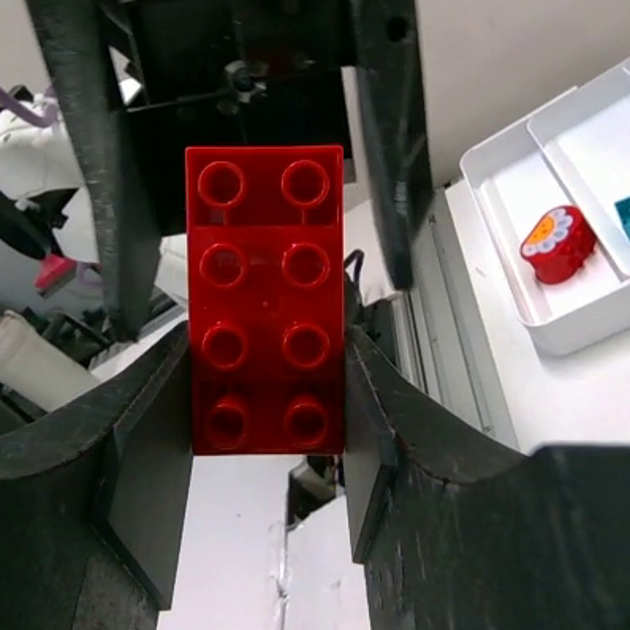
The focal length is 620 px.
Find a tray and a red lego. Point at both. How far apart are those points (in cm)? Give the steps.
Tray: at (622, 135), depth ≈ 58.2 cm
Red lego: at (265, 206), depth ≈ 12.5 cm
Gap in the image plane ≈ 33.4 cm
Depth gap = 58.2 − 12.5 = 45.7 cm
Distance = √(gap in the image plane² + depth gap²) = √(33.4² + 45.7²) = 56.6 cm
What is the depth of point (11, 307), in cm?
291.3
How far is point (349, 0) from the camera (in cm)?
19.6
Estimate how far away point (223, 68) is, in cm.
21.9
